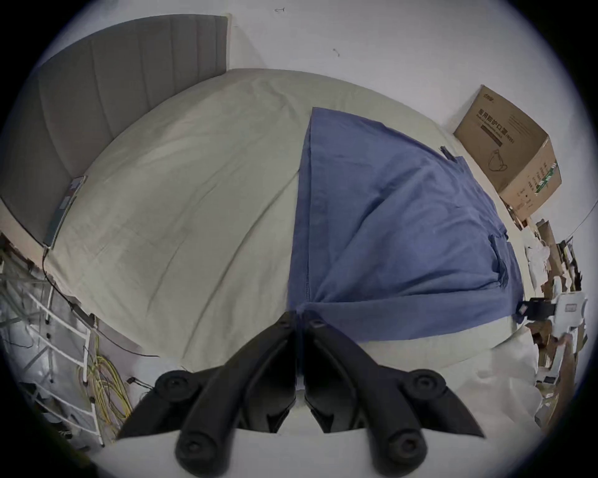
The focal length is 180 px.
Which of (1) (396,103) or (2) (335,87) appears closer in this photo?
(2) (335,87)

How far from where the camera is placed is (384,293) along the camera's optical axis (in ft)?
0.516

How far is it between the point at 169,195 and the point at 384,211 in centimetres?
26.3

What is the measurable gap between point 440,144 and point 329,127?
20.51 inches

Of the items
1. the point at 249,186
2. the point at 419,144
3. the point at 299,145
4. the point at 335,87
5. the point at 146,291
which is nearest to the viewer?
the point at 146,291

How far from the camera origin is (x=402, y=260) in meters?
0.173

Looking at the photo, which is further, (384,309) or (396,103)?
(396,103)

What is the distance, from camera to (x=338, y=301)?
151 mm

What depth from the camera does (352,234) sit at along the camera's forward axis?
18.5cm

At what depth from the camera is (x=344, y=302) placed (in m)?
0.148

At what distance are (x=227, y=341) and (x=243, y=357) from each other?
0.265 feet

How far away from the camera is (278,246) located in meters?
0.169

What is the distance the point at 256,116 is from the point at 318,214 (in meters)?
0.262

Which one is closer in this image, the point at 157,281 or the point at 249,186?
the point at 157,281

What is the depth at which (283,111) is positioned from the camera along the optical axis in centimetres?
31.5

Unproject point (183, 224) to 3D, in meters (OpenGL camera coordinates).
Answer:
(-0.123, 0.016, -0.161)

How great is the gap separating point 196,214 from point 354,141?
288 millimetres

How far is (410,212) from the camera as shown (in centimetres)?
20.3

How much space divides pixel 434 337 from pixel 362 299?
11.4cm

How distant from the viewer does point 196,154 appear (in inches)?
8.46

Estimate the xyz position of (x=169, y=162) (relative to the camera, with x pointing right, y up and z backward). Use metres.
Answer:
(-0.194, 0.116, -0.202)

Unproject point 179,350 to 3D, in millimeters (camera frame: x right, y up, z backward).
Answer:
(-103, -95, -109)

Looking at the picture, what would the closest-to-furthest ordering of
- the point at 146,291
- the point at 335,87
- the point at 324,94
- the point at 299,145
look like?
the point at 146,291 → the point at 299,145 → the point at 324,94 → the point at 335,87
